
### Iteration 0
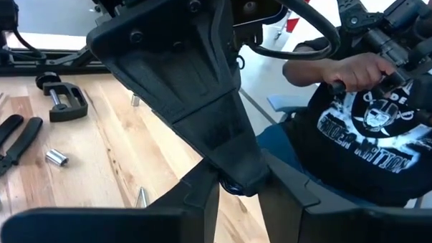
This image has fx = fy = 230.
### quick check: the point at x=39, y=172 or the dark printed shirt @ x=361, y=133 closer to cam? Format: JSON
{"answer": "point at x=39, y=172"}

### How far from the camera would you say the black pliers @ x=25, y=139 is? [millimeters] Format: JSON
{"answer_mm": 354}


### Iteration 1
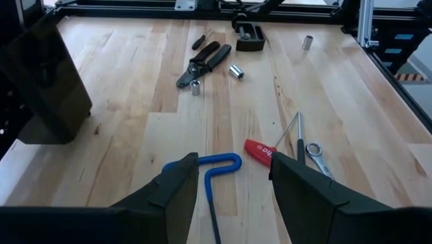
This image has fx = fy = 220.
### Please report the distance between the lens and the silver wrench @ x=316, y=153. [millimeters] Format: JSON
{"answer_mm": 310}


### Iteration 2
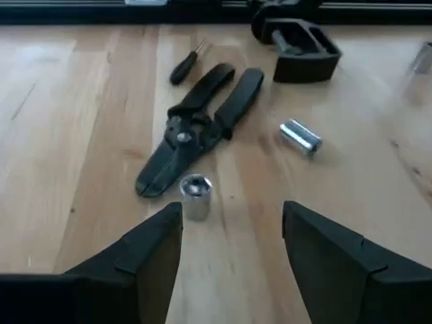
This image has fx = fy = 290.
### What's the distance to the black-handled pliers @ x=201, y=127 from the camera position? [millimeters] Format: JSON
{"answer_mm": 207}

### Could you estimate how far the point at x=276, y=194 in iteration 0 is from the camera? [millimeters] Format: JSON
{"answer_mm": 76}

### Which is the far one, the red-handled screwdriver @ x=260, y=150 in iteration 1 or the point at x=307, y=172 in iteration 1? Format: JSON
{"answer": "red-handled screwdriver @ x=260, y=150 in iteration 1"}


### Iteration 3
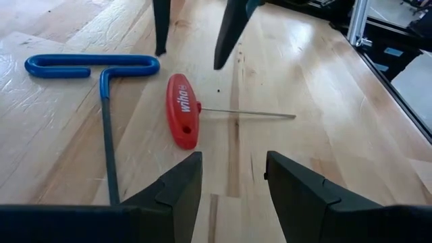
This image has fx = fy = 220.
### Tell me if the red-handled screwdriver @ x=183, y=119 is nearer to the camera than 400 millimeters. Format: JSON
{"answer": true}

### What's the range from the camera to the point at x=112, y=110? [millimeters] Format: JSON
{"answer_mm": 167}

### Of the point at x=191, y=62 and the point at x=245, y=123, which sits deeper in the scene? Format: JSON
{"answer": "point at x=191, y=62"}

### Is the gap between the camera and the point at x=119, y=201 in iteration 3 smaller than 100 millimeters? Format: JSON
{"answer": false}

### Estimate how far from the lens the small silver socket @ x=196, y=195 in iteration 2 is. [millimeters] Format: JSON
{"answer_mm": 154}

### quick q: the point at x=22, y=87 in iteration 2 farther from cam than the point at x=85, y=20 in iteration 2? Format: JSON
{"answer": false}

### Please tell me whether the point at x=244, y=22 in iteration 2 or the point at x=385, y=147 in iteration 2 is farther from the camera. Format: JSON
{"answer": "point at x=244, y=22 in iteration 2"}

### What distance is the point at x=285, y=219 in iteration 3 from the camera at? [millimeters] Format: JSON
{"answer_mm": 84}

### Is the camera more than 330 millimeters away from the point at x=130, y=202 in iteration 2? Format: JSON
{"answer": false}

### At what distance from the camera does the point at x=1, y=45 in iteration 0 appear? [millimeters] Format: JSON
{"answer_mm": 420}

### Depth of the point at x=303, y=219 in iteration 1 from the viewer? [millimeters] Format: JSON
{"answer_mm": 74}

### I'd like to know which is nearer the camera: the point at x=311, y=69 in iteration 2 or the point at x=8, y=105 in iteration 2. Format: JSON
{"answer": "point at x=8, y=105 in iteration 2"}

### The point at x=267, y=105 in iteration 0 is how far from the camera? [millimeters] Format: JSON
{"answer_mm": 2262}

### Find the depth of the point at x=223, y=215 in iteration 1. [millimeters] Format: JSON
{"answer_mm": 253}

